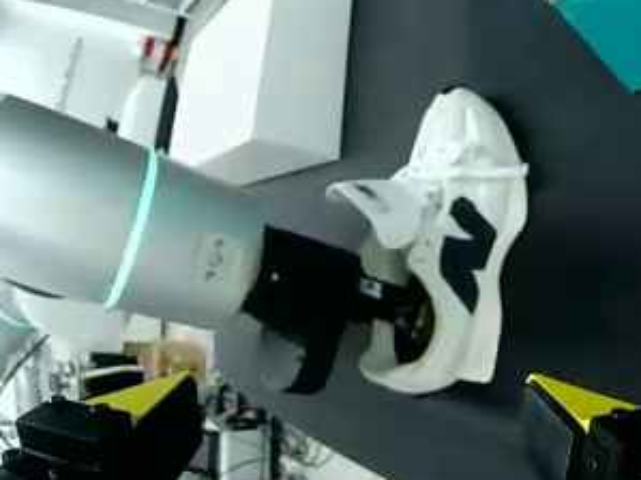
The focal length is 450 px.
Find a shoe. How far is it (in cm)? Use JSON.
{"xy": [449, 219], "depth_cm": 37.5}
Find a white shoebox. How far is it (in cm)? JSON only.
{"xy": [262, 86], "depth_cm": 55.3}
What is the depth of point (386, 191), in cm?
34.7
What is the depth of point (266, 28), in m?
0.56
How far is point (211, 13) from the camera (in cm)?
391.5
